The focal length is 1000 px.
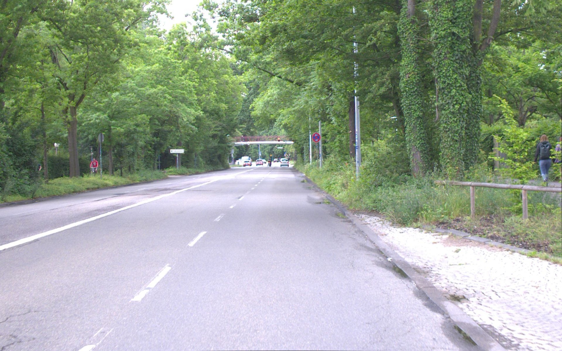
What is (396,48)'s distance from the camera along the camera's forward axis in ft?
82.1

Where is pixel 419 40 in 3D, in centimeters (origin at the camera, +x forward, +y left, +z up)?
(2277, -317, 297)

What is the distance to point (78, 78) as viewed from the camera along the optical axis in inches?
2133

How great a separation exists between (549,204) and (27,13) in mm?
29587

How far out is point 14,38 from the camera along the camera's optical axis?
1662 inches

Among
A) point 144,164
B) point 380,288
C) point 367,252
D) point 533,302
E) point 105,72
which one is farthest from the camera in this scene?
point 144,164

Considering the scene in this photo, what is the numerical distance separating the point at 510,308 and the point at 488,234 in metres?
6.69

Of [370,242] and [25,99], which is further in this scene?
[25,99]

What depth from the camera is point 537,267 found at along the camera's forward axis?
12.2 metres

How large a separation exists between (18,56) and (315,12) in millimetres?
21433

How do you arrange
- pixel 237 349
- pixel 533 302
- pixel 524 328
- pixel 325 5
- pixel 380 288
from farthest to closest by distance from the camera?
pixel 325 5
pixel 380 288
pixel 533 302
pixel 524 328
pixel 237 349

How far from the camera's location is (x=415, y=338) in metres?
8.13

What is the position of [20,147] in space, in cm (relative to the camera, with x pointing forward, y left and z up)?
(4352, 1120, 104)

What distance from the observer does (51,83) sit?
160 ft

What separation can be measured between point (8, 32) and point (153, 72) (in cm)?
2924

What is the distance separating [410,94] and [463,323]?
53.5ft

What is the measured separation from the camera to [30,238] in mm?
17689

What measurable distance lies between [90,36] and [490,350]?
133 ft

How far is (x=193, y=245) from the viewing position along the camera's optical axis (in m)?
16.0

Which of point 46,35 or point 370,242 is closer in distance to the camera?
point 370,242

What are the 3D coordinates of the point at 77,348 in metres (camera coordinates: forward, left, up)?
(7.75, 1.56, -1.36)

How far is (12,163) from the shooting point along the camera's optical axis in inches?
1606

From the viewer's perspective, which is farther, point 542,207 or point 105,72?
point 105,72
